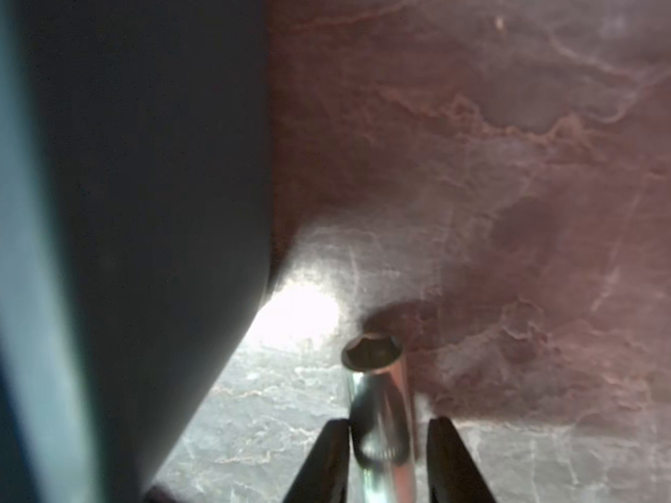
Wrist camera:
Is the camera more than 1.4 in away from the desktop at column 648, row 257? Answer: yes
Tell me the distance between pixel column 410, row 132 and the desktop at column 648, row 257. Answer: about 2.5 in
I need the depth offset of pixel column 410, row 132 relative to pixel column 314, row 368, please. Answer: about -1.1 in
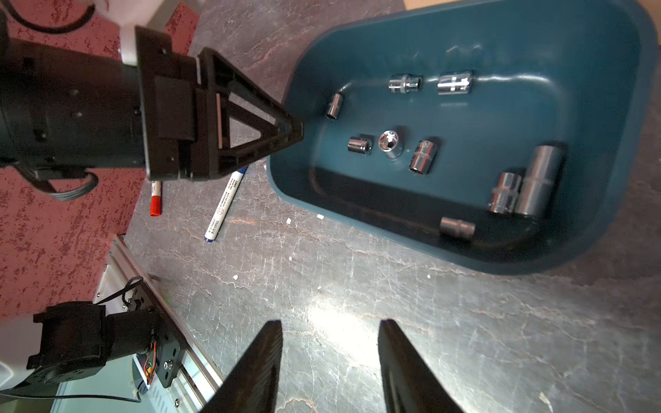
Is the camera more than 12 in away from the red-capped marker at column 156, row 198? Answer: yes
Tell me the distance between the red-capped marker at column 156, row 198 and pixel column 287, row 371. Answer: about 16.9 in
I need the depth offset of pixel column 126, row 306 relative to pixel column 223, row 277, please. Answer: about 5.2 in
